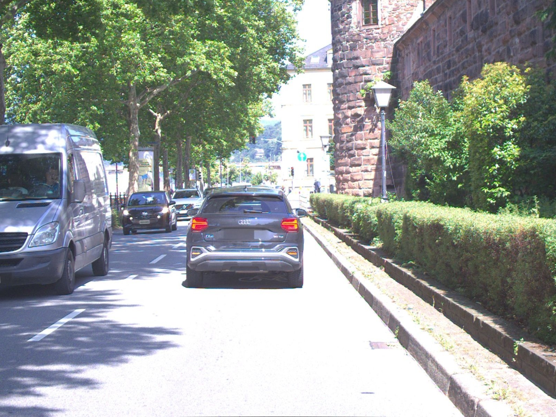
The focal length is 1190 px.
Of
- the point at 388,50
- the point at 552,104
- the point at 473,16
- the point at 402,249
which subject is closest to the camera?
the point at 402,249

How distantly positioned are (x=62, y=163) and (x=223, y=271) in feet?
10.6

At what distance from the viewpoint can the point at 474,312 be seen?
441 inches

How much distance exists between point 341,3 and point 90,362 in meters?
57.4

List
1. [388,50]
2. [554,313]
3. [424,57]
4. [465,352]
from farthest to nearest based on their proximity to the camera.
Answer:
[388,50]
[424,57]
[465,352]
[554,313]

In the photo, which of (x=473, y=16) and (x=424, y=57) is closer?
(x=473, y=16)

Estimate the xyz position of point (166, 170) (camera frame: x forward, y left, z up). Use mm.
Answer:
(78506, 7375, 2510)

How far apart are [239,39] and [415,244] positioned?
157 ft

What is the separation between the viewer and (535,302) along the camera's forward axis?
945 centimetres

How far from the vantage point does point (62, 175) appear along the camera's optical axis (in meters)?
18.7

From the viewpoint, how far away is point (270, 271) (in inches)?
681

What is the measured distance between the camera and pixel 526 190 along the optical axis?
3064cm

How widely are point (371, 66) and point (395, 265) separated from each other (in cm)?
4550

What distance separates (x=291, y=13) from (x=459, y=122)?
1172 inches

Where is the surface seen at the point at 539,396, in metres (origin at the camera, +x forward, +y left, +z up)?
(7.82, -1.71, -1.23)

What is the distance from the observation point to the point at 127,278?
65.7 feet

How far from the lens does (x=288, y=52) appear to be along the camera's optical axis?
225 feet

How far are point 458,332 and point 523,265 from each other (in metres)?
1.26

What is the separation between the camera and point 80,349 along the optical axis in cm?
1123

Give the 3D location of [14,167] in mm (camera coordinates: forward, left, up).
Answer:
(18850, 4169, 645)

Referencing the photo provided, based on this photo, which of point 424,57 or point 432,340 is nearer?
point 432,340

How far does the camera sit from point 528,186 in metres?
30.0

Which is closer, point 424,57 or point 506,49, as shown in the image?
point 506,49
